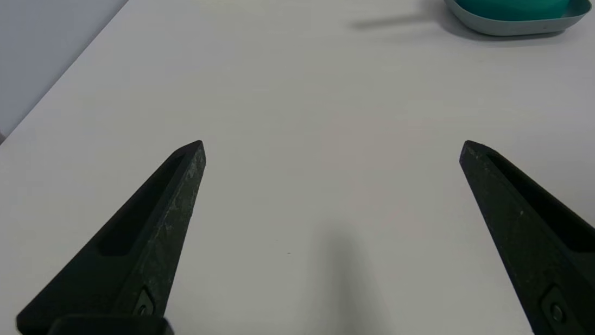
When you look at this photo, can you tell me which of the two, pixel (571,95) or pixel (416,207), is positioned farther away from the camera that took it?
pixel (571,95)
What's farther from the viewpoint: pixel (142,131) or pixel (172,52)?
pixel (172,52)
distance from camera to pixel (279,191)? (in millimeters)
229
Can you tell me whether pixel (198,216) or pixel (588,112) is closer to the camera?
pixel (198,216)
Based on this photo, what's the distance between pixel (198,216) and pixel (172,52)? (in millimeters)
223
